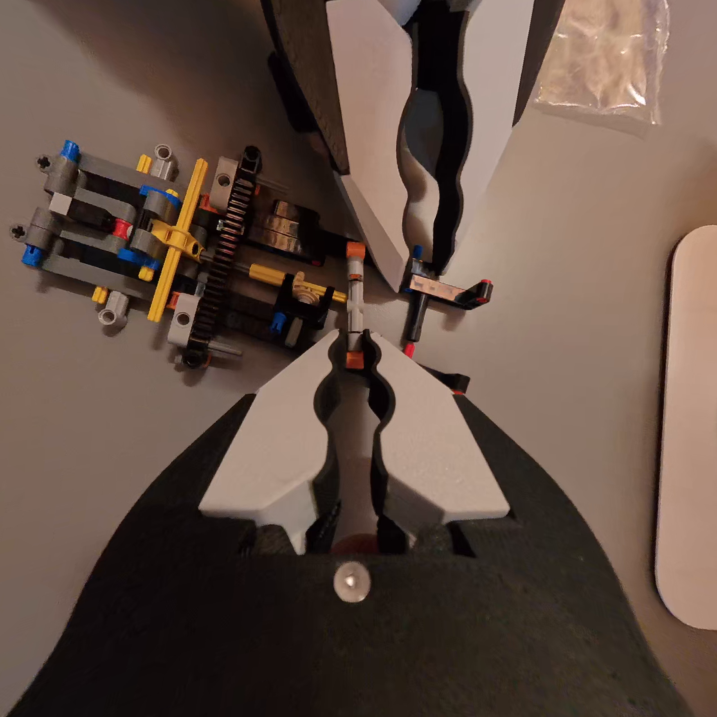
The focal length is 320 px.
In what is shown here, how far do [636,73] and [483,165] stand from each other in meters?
0.166

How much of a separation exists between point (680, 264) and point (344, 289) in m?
0.197

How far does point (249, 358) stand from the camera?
156mm

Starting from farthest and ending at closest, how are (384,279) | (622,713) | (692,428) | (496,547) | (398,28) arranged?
(692,428) > (384,279) > (398,28) > (496,547) > (622,713)

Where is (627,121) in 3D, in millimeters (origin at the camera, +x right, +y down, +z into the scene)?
(161, -142, 193)

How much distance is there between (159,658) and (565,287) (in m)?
0.215

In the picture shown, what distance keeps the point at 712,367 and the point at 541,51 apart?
194mm

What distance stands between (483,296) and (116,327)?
6.86 inches

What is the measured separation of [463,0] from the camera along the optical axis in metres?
0.100

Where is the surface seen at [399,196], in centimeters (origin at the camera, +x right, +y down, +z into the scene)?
(1.6, -6.2, 12.2)

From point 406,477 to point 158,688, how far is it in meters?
0.050

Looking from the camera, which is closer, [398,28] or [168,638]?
[168,638]

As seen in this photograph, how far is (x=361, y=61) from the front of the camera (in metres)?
0.094

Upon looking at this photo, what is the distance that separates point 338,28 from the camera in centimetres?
8.8

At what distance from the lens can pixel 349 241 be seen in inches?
6.29

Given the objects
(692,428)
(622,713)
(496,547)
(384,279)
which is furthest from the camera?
(692,428)

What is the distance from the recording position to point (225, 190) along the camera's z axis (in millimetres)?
144

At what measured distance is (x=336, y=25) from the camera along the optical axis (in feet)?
0.286

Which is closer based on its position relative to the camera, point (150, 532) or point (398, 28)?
point (150, 532)

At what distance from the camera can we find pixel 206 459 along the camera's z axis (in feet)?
0.240

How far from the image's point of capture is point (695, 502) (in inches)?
6.88

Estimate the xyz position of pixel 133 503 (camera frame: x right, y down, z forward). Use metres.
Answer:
(-0.104, 0.067, 0.143)
